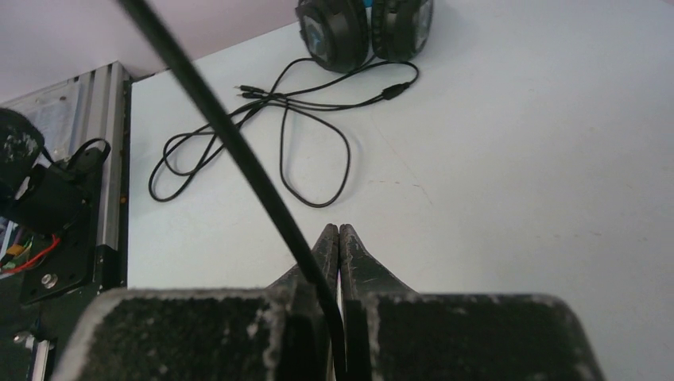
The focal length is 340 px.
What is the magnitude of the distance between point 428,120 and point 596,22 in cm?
26.1

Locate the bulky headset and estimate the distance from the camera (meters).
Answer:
[366,28], 0.388 meters

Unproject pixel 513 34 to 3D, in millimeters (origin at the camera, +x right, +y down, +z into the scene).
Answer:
(226, -203, 440)

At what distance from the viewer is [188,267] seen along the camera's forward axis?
33.8cm

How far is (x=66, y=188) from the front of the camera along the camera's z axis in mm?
369

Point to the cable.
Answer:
(230, 143)

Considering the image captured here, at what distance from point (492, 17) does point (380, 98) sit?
0.695ft

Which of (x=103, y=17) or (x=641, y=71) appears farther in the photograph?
(x=103, y=17)

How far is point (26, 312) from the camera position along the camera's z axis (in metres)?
0.338

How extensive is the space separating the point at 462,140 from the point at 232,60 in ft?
1.191

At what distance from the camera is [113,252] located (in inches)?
14.69

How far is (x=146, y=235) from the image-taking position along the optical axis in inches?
14.54

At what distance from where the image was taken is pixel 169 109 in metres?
0.481

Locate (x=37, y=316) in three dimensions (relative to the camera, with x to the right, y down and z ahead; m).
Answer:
(-0.298, 0.124, 0.333)

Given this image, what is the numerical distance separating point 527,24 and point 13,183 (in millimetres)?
597

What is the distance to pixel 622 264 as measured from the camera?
0.269 meters

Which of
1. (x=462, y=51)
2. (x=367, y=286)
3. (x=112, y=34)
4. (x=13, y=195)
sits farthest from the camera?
(x=112, y=34)

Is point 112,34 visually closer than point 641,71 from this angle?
No

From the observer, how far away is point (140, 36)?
561 millimetres
